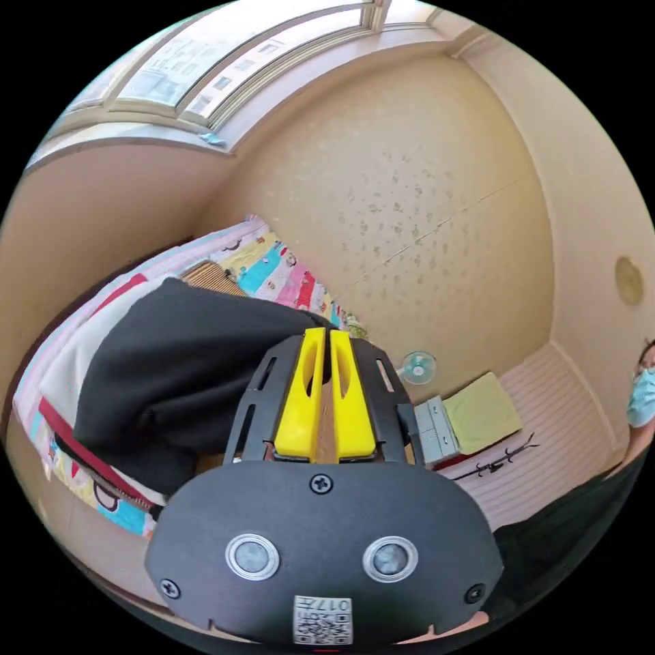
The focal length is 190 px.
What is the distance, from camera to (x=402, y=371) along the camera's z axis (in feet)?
7.97

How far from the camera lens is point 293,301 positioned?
140.5 cm

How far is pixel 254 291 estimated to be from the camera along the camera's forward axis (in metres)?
1.10
